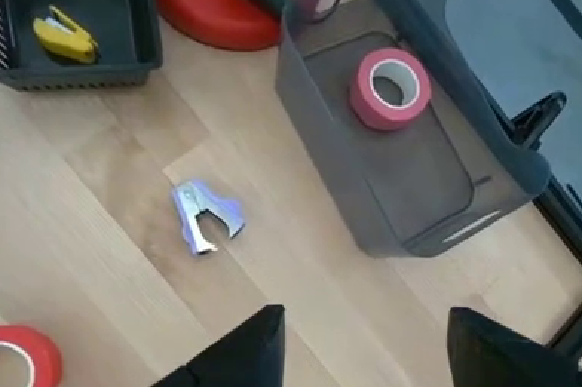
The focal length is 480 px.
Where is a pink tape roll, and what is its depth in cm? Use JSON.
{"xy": [389, 63], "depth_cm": 39.1}
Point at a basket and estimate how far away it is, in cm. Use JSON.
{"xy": [109, 5], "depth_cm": 36.2}
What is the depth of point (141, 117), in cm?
35.8
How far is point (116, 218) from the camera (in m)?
0.342
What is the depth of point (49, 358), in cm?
30.1
